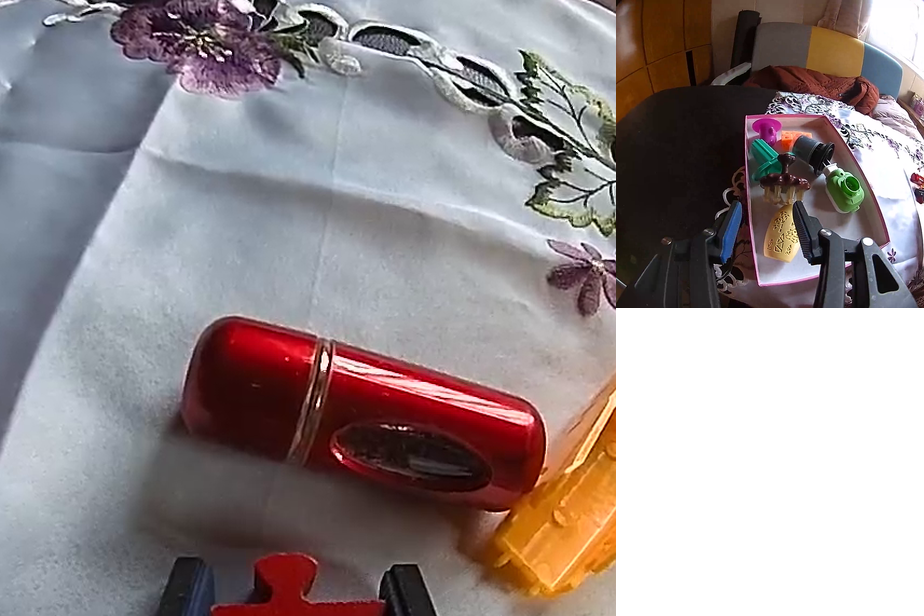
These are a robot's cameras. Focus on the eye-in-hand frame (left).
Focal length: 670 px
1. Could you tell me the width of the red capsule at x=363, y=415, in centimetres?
2.3
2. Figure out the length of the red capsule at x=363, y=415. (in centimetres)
7.0
